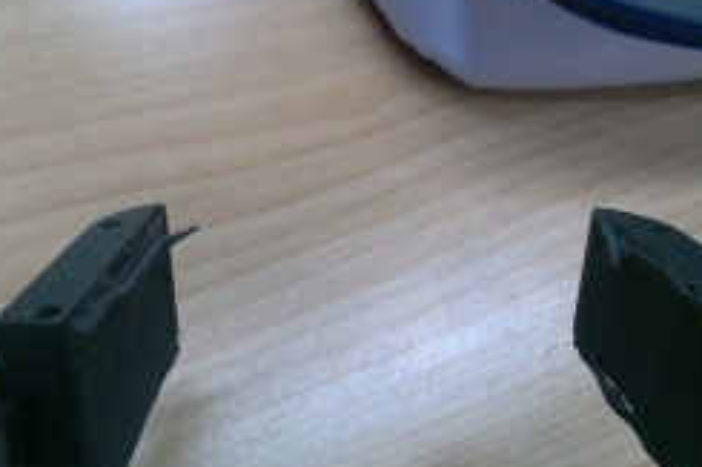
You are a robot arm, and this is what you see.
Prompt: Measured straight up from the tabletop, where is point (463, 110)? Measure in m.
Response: 0.000 m

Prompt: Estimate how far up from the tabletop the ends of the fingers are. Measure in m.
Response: 0.027 m

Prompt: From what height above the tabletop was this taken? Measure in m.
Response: 0.119 m

